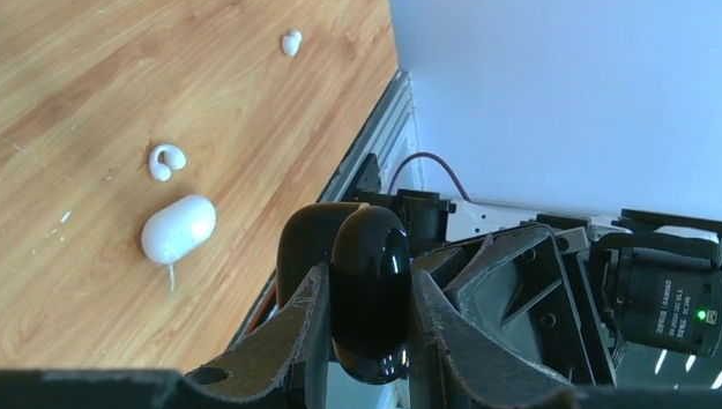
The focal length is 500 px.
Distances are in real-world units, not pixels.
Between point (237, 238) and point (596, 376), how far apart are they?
0.339 m

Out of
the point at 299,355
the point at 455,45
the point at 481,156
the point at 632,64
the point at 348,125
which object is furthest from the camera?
the point at 481,156

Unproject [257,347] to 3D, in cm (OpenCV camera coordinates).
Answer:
(-1.8, 2.4, 8.5)

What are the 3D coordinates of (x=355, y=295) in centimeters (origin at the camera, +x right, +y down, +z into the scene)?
(-0.1, 2.4, 13.4)

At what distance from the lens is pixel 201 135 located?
410 mm

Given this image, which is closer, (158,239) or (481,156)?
(158,239)

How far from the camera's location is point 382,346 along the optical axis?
5.40 inches

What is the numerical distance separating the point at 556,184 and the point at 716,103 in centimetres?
28.3

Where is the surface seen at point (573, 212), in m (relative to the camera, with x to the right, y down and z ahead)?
(0.411, 0.015, 0.950)

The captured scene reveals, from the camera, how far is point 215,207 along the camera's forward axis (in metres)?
0.437

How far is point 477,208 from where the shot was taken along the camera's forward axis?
617 mm

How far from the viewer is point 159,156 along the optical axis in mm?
370

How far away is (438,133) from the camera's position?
3.112 feet

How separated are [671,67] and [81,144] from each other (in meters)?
0.766

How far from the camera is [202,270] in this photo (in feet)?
1.412

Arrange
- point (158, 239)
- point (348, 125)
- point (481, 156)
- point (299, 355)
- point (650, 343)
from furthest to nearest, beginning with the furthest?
point (481, 156) > point (348, 125) > point (158, 239) > point (650, 343) > point (299, 355)

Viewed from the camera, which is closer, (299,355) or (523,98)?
(299,355)

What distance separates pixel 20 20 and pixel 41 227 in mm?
114

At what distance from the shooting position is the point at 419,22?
0.811m

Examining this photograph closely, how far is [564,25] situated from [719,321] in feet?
1.953

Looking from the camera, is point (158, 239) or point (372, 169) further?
point (372, 169)

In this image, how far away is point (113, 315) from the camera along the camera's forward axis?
13.71 inches

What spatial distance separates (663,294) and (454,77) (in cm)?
65.2
